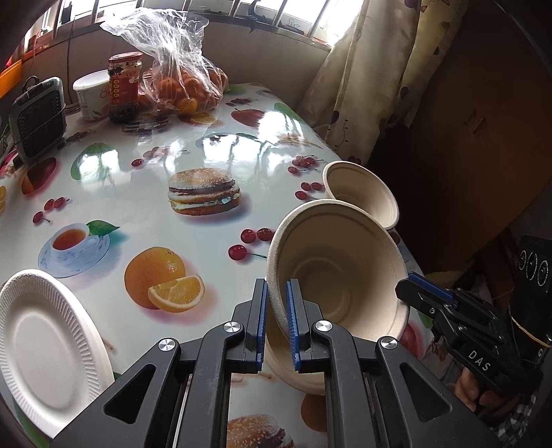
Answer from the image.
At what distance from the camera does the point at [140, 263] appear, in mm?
Approximately 179 mm.
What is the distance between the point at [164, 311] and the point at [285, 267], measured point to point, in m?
It's about 0.118 m.
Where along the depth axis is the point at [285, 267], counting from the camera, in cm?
Maybe 15.7 cm.
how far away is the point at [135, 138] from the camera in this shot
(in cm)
27.2 cm, roughly.
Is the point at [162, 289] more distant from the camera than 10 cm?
yes
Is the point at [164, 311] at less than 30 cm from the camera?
yes
